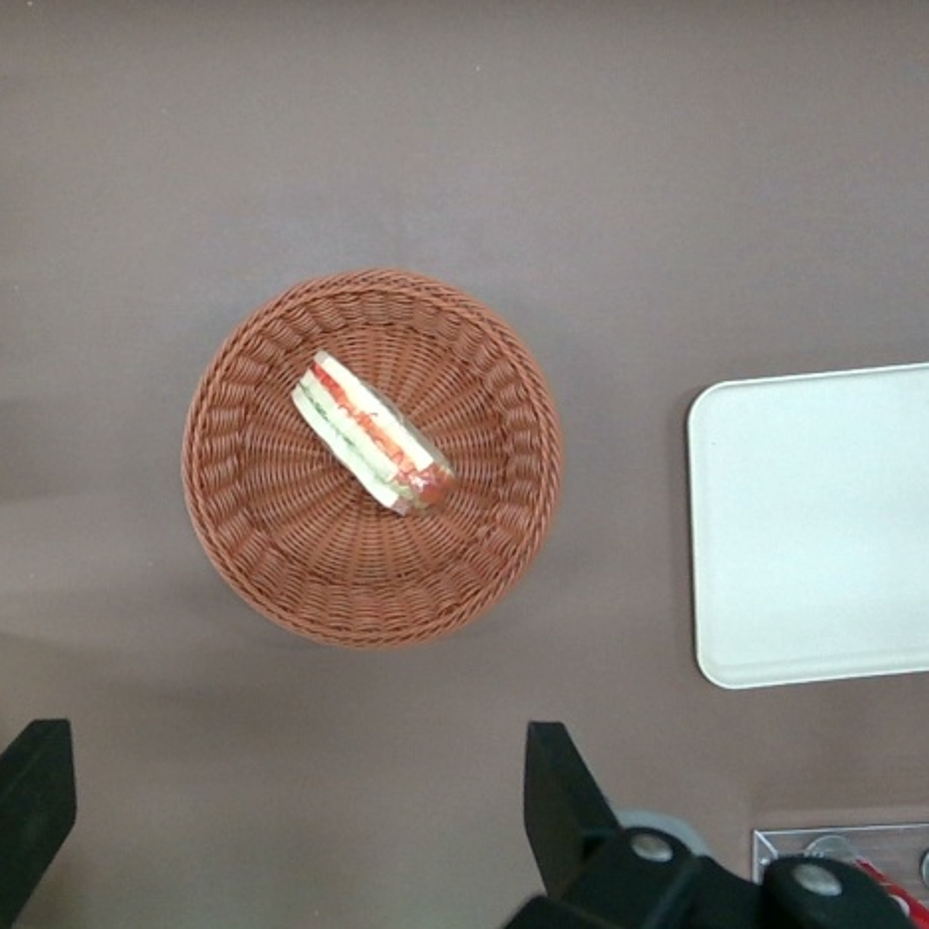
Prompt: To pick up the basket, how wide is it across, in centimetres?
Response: 29.2 cm

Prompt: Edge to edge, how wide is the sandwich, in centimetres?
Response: 5.2 cm

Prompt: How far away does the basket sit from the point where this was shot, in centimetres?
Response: 63.6 cm

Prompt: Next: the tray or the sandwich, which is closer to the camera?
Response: the sandwich

